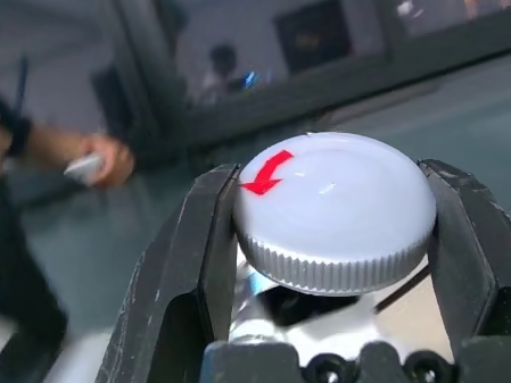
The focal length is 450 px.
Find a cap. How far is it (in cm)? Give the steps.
Pixel: (337, 210)
Edges: (235, 214), (435, 214)
Apparent size = 435 - 235 = 200 px
True size ≈ 5.4 cm
Distance from the camera = focal length * true size / apparent size = 450 * 5.4 / 200 = 12.2 cm
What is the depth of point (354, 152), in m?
0.140
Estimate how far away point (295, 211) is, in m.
0.120
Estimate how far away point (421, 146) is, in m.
1.149
